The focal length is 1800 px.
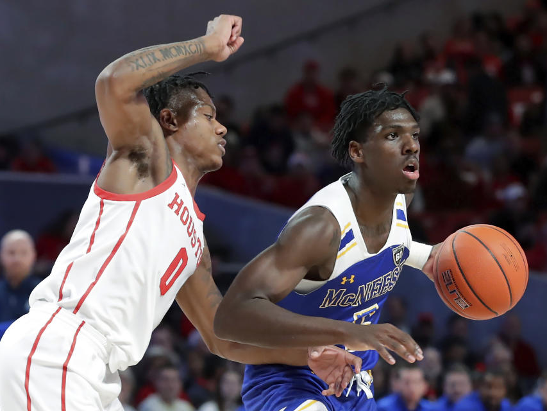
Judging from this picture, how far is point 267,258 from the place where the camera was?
6.46 metres

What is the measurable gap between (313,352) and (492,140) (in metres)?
14.6

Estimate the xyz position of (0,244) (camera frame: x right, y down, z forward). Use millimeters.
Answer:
(-2938, 424, 19397)

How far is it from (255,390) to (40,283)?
1.25 m

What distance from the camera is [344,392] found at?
7232 millimetres

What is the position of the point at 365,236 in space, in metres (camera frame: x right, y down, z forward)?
(0.37, 0.12, 7.16)

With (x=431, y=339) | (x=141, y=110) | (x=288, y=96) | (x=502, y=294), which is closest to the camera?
(x=141, y=110)

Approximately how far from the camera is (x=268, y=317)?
6125mm

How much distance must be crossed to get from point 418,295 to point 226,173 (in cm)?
406

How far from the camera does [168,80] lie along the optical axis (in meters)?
7.23

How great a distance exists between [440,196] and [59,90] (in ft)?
20.2

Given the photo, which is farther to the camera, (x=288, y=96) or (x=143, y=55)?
(x=288, y=96)

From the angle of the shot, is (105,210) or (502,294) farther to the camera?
(502,294)

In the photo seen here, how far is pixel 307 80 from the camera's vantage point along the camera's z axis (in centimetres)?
2365

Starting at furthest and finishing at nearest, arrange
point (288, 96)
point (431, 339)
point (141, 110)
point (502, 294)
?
point (288, 96) → point (431, 339) → point (502, 294) → point (141, 110)

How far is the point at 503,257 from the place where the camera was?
751 cm

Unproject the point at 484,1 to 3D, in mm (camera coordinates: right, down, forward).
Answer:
(3158, -3048, 26946)

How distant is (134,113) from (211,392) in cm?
872

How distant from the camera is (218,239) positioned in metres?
20.4

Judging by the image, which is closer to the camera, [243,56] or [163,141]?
[163,141]

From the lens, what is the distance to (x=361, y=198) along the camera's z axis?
723 cm

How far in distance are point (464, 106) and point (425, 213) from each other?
9.62 ft

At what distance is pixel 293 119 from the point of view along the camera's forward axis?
76.2 ft
